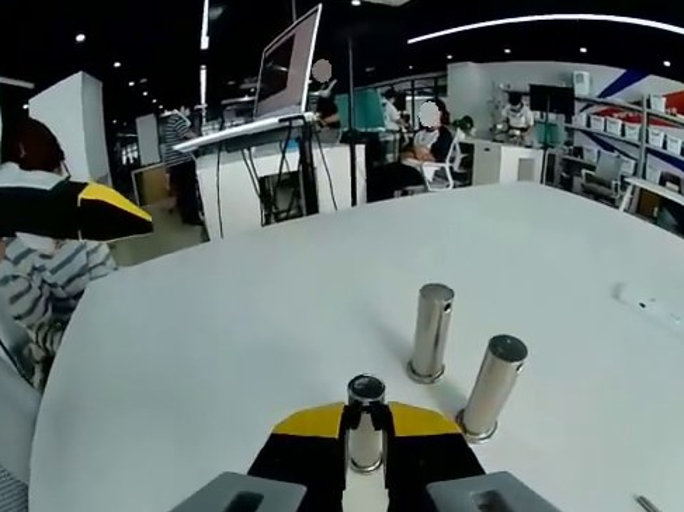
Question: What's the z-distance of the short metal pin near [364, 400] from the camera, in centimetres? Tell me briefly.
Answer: The camera sees the short metal pin near [364, 400] at a depth of 10.0 cm.

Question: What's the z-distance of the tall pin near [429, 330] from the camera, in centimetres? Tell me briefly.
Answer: The camera sees the tall pin near [429, 330] at a depth of 16.0 cm.

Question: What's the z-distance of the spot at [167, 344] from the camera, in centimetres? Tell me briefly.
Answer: The camera sees the spot at [167, 344] at a depth of 21.7 cm.

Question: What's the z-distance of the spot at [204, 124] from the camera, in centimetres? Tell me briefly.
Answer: The camera sees the spot at [204, 124] at a depth of 384.6 cm.

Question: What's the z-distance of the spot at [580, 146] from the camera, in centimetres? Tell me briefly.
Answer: The camera sees the spot at [580, 146] at a depth of 339.0 cm.

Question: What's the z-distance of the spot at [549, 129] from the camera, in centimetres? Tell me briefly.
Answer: The camera sees the spot at [549, 129] at a depth of 284.6 cm.

